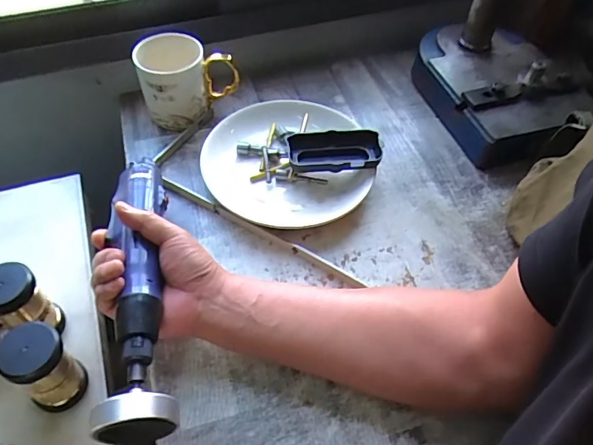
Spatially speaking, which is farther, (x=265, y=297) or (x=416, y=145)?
(x=416, y=145)

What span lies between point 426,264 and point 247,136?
0.262 m

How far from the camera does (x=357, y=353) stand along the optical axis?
14.99 inches

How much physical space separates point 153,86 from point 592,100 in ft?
1.855

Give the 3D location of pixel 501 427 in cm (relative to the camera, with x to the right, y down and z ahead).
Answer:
(17.4, 17.4, 39.6)

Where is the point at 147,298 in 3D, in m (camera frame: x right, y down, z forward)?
(-0.124, 0.063, 0.378)

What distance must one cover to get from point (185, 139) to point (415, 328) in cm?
37.6

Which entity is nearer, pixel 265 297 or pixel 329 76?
pixel 265 297

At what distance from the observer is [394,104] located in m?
0.667

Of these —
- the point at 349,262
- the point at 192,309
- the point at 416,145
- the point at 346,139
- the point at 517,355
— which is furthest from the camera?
the point at 416,145

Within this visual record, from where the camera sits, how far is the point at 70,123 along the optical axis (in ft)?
2.165

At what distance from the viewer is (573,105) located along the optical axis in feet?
1.966

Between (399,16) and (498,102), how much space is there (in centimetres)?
21.2

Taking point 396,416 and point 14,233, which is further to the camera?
point 14,233

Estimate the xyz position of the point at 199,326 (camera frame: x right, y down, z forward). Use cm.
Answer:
(-8.5, 9.0, 39.4)

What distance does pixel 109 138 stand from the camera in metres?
0.710

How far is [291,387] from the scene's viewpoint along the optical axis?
415 mm

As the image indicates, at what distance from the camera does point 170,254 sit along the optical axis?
1.316ft

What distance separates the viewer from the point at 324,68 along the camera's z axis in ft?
2.284

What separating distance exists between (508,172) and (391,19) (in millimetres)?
290

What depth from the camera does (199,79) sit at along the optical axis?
0.577m

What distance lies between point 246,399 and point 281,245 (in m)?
0.164

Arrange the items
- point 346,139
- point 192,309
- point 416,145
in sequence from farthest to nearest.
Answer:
point 416,145, point 346,139, point 192,309
